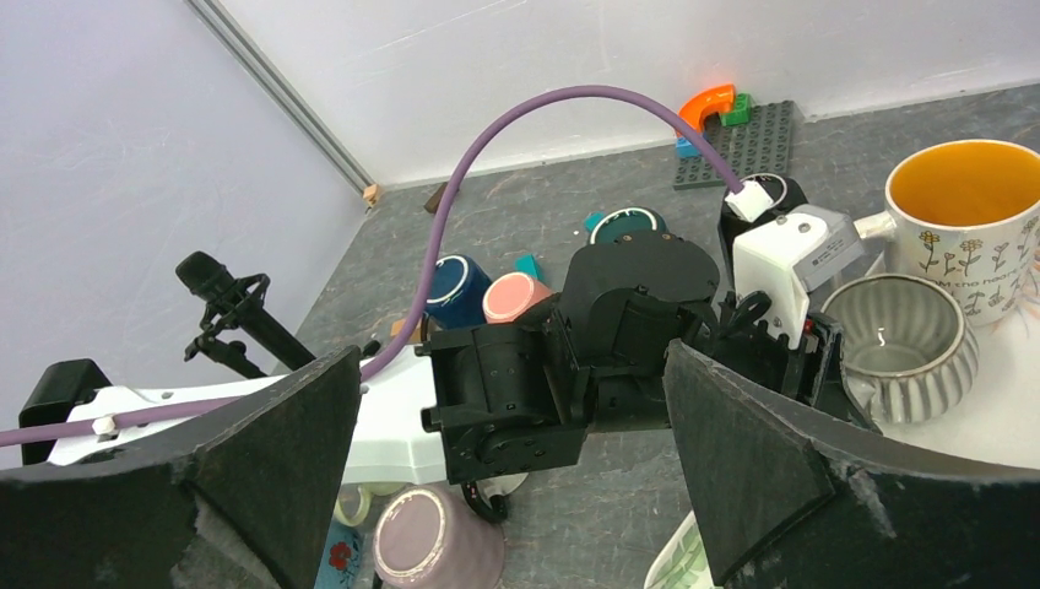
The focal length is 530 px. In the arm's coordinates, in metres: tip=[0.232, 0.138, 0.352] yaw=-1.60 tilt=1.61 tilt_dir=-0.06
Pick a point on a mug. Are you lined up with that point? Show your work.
Mug: pixel (987, 187)
Spot straight below the gripper: below the picture
Error right in the picture ~ 0.254 m
Error up in the picture ~ 0.221 m
Picture right, in the arm's axes = (cos(yaw), sin(yaw)) = (cos(-1.60), sin(-1.60)) = (-0.029, -1.000)
Picture up, in the arm's axes = (-sin(yaw), cos(yaw)) = (1.000, -0.029)
Move = error right * picture right + error up * picture up = 0.254 * (-0.029, -1.000) + 0.221 * (1.000, -0.029) = (0.214, -0.260) m
New position = tip + move = (0.232, 0.138) + (0.214, -0.260) = (0.446, -0.122) m
Distance to move = sqrt(0.214**2 + (-0.260)**2) = 0.337 m
Lined up (within 0.02 m)? 0.337 >= 0.02, so no
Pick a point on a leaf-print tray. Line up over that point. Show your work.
Leaf-print tray: pixel (987, 430)
Spot straight below the gripper: below the picture
Error right in the picture ~ 0.197 m
Error up in the picture ~ 0.087 m
Picture right, in the arm's axes = (cos(yaw), sin(yaw)) = (cos(-1.60), sin(-1.60)) = (-0.029, -1.000)
Picture up, in the arm's axes = (-sin(yaw), cos(yaw)) = (1.000, -0.029)
Move = error right * picture right + error up * picture up = 0.197 * (-0.029, -1.000) + 0.087 * (1.000, -0.029) = (0.081, -0.200) m
New position = tip + move = (0.232, 0.138) + (0.081, -0.200) = (0.313, -0.062) m
Distance to move = sqrt(0.081**2 + (-0.200)**2) = 0.216 m
Lined up before moving (within 0.02 m)? 0.216 >= 0.02, so no
